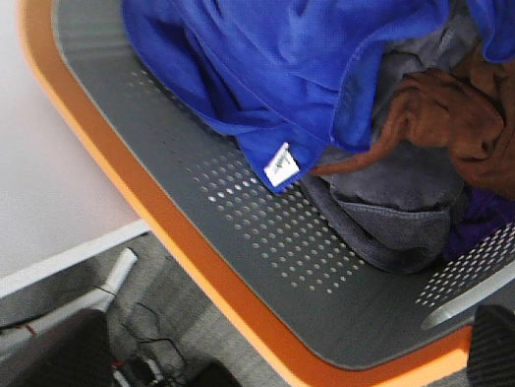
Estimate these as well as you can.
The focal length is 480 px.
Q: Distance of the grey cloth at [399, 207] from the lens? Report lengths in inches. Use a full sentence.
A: The distance between the camera and the grey cloth at [399, 207] comes out to 14 inches.
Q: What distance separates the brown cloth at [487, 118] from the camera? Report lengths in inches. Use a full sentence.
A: The brown cloth at [487, 118] has a depth from the camera of 13 inches.
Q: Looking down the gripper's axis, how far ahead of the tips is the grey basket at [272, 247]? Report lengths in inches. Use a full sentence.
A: The remaining forward travel before the fingers are even with the grey basket at [272, 247] is 9 inches.
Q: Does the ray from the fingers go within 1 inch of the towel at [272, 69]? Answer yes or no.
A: no
